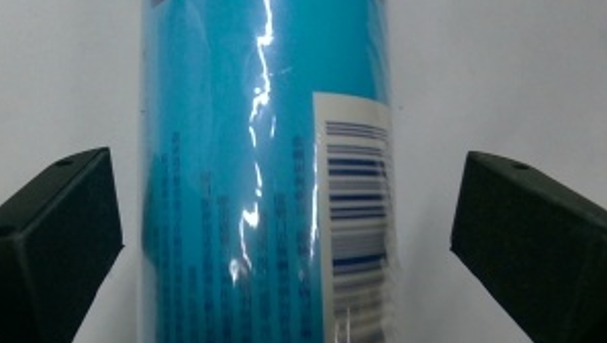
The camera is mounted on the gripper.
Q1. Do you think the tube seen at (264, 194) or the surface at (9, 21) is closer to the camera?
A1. the tube seen at (264, 194)

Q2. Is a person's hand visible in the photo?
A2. No, it is not.

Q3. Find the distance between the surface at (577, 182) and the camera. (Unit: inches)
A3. 5.9 inches

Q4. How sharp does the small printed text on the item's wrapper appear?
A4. Blurry and not legible.

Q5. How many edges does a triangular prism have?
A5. A triangular prism has nine edges.

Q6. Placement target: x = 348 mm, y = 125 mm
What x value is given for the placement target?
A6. The x value given for the placement target is 348 mm.

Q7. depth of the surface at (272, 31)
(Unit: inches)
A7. 3.3 inches

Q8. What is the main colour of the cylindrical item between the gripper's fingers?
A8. Blue.

